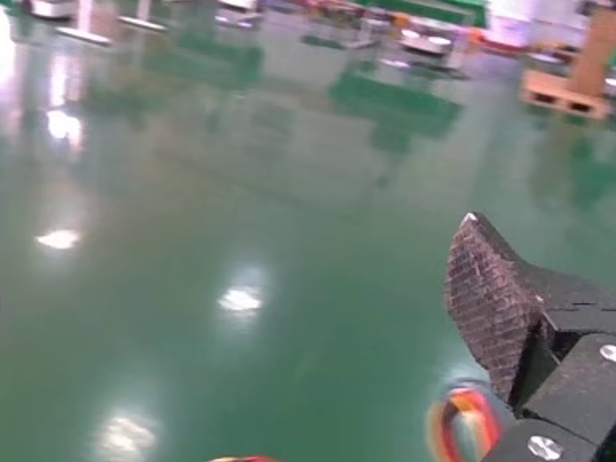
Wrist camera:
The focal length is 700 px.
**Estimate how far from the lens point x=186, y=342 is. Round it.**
200cm

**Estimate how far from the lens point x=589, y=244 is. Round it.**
316cm

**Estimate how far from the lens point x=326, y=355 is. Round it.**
210cm

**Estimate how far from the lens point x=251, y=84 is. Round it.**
420cm

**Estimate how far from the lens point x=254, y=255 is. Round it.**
249cm

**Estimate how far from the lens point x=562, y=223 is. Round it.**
331cm

